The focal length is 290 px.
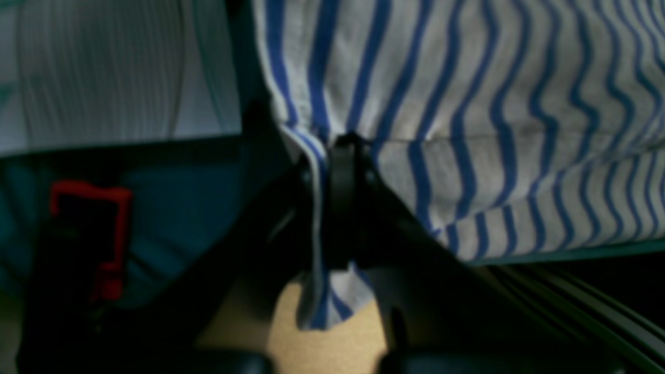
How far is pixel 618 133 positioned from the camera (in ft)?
0.524

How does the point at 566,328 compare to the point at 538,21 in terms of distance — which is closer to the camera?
the point at 538,21

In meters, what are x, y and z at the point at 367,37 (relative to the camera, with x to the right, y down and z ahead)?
(0.015, -0.064, 0.126)

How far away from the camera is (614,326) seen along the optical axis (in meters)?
0.250

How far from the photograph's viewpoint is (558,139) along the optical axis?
0.156 meters

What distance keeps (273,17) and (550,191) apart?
170mm

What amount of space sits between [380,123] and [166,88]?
0.315 ft

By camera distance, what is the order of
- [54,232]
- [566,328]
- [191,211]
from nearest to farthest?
[54,232] → [191,211] → [566,328]

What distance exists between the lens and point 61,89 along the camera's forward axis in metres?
0.118

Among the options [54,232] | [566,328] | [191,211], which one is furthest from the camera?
[566,328]

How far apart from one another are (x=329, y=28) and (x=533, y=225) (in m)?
0.150

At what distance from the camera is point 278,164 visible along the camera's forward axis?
0.147 meters

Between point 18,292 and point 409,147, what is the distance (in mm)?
202

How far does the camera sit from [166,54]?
12.2cm

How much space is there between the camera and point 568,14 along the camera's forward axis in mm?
142

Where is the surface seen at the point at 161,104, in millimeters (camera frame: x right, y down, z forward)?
(-75, -36, 127)

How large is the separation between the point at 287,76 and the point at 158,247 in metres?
0.107

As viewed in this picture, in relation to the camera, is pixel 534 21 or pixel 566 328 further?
pixel 566 328

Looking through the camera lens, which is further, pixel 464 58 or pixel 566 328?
pixel 566 328

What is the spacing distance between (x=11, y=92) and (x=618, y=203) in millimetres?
313

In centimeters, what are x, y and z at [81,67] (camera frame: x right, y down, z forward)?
(-10.1, -4.8, 11.7)

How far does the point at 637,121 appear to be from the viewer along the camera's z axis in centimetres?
15.9

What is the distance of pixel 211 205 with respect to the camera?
0.482 feet
